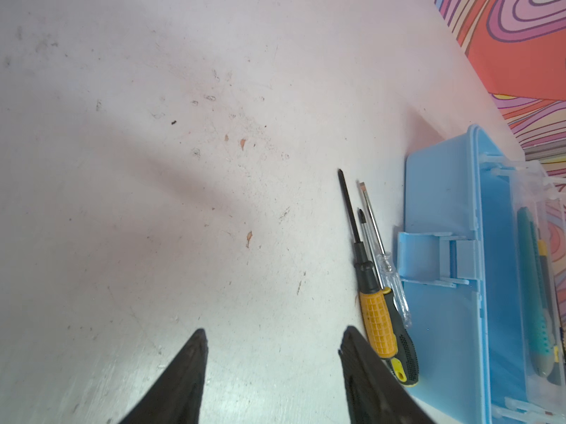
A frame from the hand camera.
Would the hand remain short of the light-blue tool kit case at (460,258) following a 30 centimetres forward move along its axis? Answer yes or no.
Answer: No.
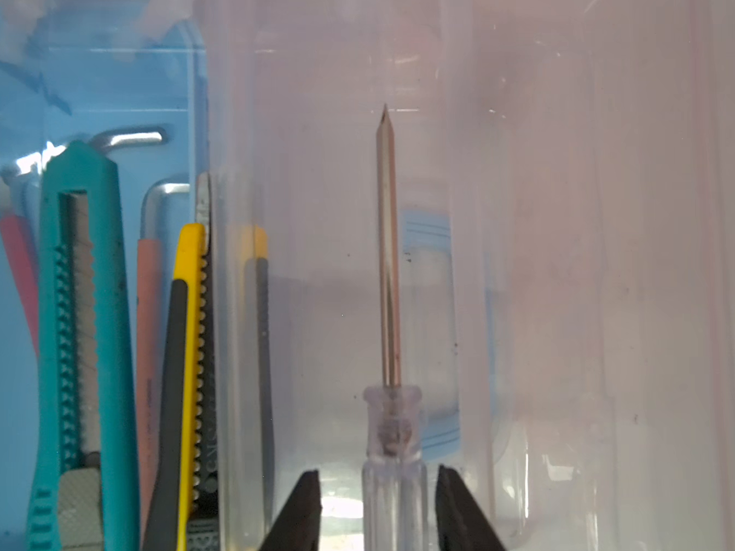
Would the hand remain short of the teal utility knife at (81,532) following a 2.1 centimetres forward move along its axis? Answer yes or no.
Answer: No.
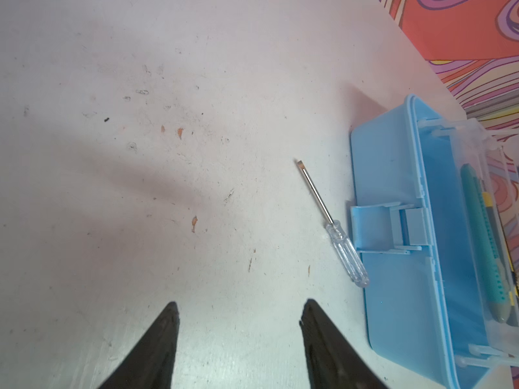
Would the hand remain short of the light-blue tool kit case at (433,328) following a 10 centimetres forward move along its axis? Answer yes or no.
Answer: No.
